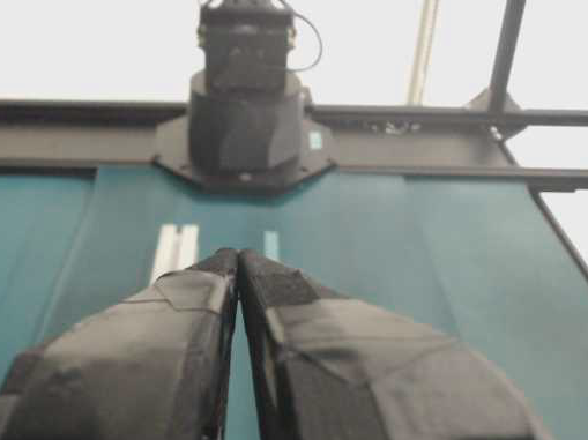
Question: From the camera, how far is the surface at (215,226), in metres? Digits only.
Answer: 0.686

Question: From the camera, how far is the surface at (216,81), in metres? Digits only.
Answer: 0.727

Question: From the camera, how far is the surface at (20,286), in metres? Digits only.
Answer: 0.592

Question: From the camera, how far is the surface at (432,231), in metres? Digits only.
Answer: 0.707

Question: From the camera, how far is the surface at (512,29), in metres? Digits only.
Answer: 0.908

